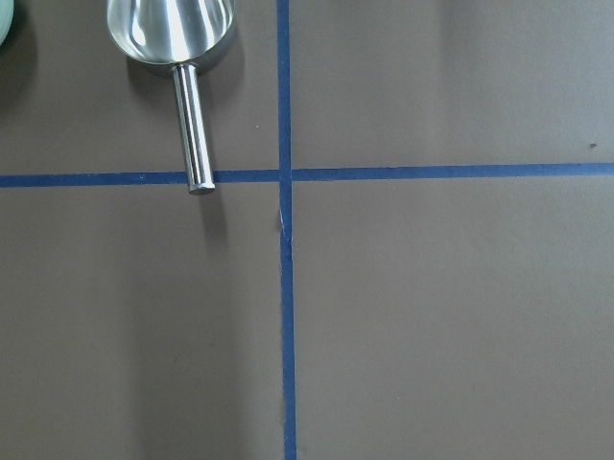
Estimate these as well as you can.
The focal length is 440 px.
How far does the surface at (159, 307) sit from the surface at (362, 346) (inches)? Close to 6.7 inches.
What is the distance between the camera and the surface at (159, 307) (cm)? Close to 36.4 centimeters.
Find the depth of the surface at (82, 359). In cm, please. Looks like 36.2 centimeters.
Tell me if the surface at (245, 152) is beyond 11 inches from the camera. yes
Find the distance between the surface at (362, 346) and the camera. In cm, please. It's roughly 36.5 centimeters from the lens.
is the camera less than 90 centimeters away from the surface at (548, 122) yes
